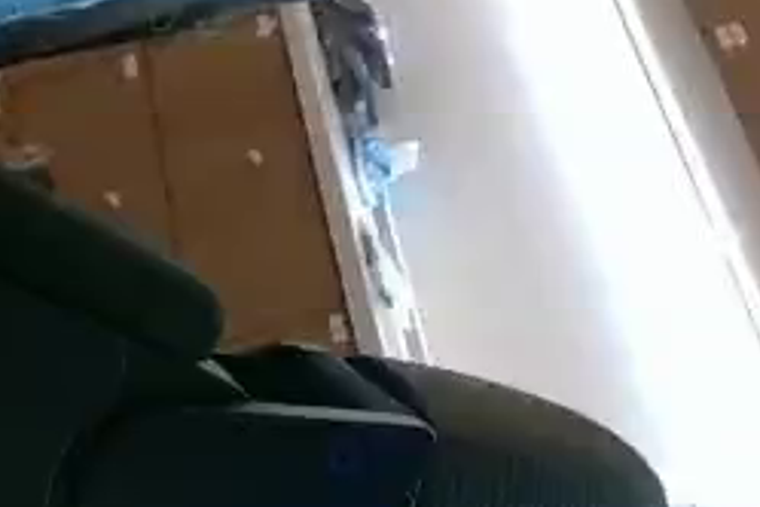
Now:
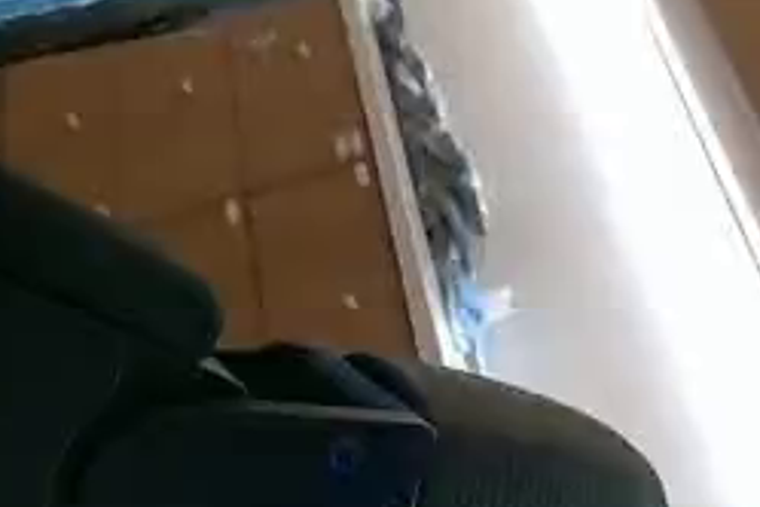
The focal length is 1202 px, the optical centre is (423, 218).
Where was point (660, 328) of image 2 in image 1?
[569, 180]
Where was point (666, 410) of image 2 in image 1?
[572, 262]
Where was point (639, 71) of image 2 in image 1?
out of view
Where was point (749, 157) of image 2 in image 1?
[659, 6]
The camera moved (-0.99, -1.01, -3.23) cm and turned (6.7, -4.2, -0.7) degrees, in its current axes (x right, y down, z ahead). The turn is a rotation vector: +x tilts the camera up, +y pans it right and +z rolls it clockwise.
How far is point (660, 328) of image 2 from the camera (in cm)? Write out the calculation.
Same point in image 1: (569, 180)
Lens distortion: small
With the camera's turn undone = (569, 180) rotated by (-6.7, 4.2, 0.7) degrees = (660, 324)
Shift in y = 324 - 328 = -4 px, too small to triangulate
Depth: about 219.9 cm
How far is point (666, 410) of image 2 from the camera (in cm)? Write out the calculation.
Same point in image 1: (572, 262)
Lens distortion: small
With the camera's turn undone = (572, 262) rotated by (-6.7, 4.2, 0.7) degrees = (663, 408)
Shift in x = 663 - 666 = -3 px, too small to triangulate
Depth: about 212.2 cm
